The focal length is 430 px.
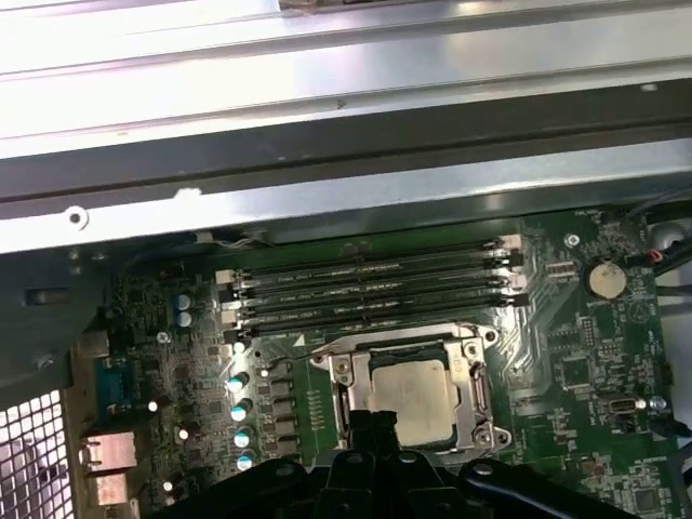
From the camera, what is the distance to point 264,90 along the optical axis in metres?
0.26

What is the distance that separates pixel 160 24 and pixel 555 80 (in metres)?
0.25

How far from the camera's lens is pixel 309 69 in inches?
10.36

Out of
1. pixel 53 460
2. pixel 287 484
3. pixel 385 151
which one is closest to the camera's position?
pixel 385 151

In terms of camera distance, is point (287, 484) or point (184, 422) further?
point (184, 422)

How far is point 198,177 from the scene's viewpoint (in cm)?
8.5

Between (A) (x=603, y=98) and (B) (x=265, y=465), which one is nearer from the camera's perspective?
(A) (x=603, y=98)

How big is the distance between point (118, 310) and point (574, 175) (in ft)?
0.74

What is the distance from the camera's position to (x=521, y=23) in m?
0.27

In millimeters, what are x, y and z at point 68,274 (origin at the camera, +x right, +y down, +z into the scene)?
(-107, 4, 165)

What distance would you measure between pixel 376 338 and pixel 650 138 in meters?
0.17

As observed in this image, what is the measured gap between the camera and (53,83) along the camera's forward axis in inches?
10.16

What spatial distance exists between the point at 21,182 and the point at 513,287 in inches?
8.02

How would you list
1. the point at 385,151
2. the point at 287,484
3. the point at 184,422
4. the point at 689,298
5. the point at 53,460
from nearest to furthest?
the point at 385,151 < the point at 287,484 < the point at 53,460 < the point at 184,422 < the point at 689,298

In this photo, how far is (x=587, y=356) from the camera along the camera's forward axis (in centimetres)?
23.4

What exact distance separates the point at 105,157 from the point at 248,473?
0.08 meters

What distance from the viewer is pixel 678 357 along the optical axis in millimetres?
248

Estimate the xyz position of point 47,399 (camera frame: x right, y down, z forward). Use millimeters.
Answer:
(-130, 59, 186)

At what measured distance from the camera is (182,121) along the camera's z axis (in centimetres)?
26.1

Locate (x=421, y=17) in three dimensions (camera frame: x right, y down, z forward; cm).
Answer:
(4.8, -15.3, 26.4)

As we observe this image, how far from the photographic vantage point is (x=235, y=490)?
0.10 m

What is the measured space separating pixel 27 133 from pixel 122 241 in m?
0.23
